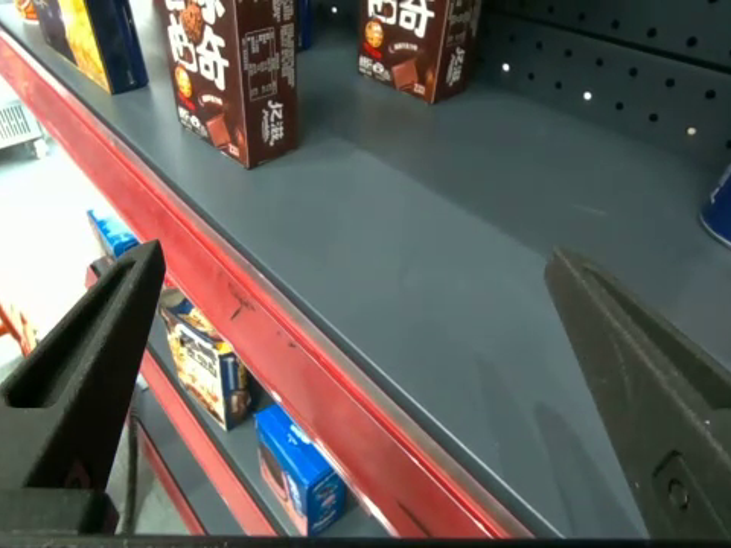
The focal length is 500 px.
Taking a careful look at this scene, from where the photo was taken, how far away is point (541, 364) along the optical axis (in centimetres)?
23.5

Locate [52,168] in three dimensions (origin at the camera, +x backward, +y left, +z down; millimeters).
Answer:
(-1610, 1061, -360)

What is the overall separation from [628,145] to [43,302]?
1.371m

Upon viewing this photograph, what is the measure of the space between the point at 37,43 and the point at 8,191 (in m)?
1.332

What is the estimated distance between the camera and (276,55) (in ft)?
1.025

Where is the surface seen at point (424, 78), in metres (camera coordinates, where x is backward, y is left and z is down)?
(-0.419, -0.048, -0.163)

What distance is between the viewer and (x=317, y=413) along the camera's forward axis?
247mm

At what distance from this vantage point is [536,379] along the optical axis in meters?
0.228

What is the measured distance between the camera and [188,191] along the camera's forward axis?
1.035ft

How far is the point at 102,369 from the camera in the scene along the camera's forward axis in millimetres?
84

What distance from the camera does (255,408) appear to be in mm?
625

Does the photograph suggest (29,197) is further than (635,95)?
Yes

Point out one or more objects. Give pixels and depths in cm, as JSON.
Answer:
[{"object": "grey shelf board", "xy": [450, 229], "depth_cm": 30.3}]

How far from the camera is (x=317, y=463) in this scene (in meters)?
0.468

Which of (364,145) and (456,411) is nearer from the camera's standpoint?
(456,411)

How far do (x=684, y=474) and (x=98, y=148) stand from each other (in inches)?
16.16

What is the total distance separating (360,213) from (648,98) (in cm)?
23.7

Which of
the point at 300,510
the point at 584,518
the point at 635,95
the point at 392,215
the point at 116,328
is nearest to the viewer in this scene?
the point at 116,328
